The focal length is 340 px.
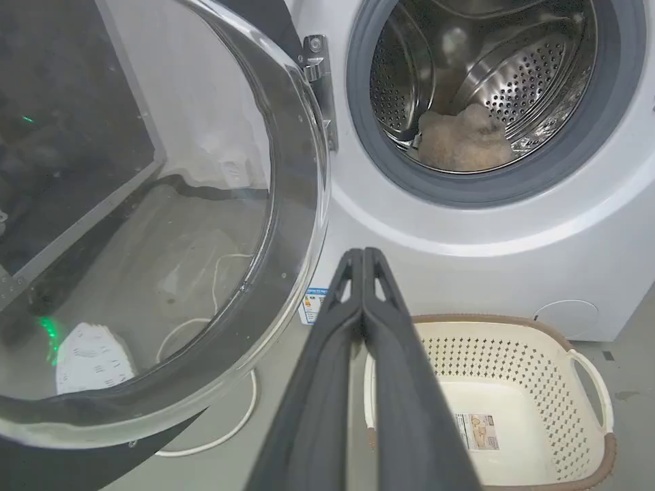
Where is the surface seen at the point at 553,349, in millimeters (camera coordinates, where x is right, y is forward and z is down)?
(344, 470, 160)

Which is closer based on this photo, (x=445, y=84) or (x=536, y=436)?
(x=536, y=436)

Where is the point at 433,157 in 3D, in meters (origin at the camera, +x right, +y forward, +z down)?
(0.219, 0.665, -0.183)

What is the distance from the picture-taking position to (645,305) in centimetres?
63.8

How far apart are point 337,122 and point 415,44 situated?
0.39m

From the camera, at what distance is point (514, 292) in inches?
21.06

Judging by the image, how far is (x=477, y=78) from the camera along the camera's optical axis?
0.68 m

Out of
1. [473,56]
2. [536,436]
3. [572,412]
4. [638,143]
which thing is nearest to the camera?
[638,143]

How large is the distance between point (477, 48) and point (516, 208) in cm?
41.4

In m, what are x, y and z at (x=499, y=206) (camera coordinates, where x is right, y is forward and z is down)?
(0.254, 0.464, -0.057)

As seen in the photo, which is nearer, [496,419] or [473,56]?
[496,419]

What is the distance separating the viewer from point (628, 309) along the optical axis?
50.5cm

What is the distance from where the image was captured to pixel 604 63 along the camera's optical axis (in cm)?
33.4

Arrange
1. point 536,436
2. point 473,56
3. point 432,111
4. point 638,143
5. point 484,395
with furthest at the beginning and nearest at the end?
point 432,111, point 473,56, point 484,395, point 536,436, point 638,143

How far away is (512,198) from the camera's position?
1.479 ft

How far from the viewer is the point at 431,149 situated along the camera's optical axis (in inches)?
26.25

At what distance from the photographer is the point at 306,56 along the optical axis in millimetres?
392

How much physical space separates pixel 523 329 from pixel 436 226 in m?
0.22

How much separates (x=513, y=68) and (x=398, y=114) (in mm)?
261

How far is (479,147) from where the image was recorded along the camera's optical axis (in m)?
0.56

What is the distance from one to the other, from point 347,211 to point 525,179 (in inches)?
10.25

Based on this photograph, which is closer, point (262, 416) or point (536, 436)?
point (536, 436)

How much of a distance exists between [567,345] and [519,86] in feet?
1.69
